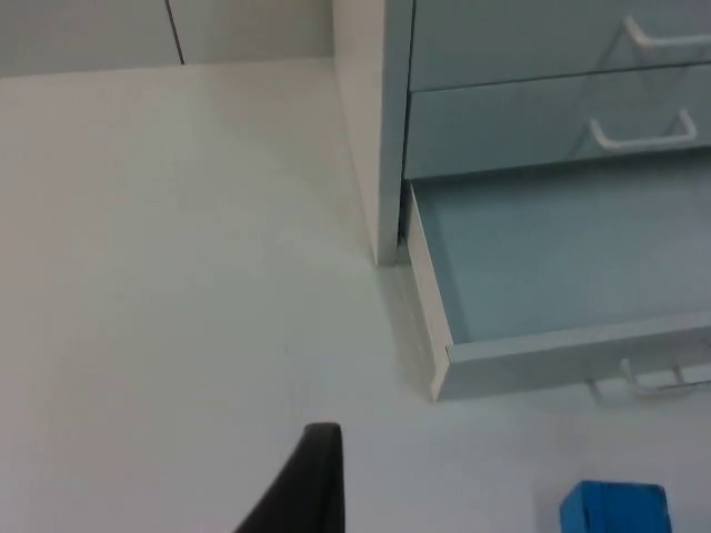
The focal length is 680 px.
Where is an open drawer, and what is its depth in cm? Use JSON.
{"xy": [554, 356], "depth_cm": 43.4}
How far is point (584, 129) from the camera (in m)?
0.46
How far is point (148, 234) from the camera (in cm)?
56.6
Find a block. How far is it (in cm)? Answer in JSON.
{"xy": [613, 509], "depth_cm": 38.6}
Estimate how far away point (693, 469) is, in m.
0.45
